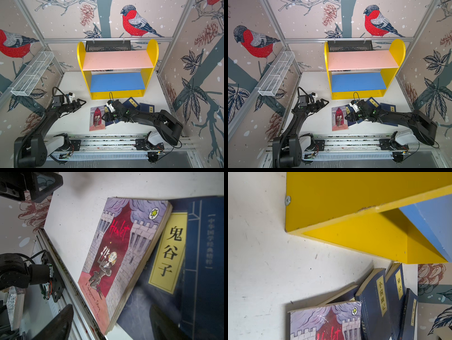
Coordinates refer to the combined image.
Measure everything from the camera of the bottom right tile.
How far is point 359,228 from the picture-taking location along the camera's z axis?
0.326m

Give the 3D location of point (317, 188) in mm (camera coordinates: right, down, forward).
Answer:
(-24, -64, 169)

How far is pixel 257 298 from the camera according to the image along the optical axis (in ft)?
0.535

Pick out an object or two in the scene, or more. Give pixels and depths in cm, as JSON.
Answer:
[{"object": "navy books", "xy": [376, 311], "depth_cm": 35.5}]

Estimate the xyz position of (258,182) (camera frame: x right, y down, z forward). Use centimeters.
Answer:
(-8.9, -7.3, 17.7)

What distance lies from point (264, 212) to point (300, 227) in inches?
1.73

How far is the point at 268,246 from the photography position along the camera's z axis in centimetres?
17.9

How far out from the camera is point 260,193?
0.178 meters

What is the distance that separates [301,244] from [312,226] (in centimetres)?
5.3

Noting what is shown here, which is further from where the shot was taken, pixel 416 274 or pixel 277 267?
pixel 416 274

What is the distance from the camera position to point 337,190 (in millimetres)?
152

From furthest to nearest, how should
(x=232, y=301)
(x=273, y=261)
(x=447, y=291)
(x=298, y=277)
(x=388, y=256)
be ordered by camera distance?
(x=447, y=291) > (x=388, y=256) > (x=298, y=277) > (x=273, y=261) > (x=232, y=301)

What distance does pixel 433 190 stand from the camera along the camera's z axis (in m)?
0.106

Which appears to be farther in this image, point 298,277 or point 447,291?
point 447,291

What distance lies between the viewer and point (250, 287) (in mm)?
159

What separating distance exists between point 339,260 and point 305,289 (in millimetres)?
91

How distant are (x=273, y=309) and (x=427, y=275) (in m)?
0.806

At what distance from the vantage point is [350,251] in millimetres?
316
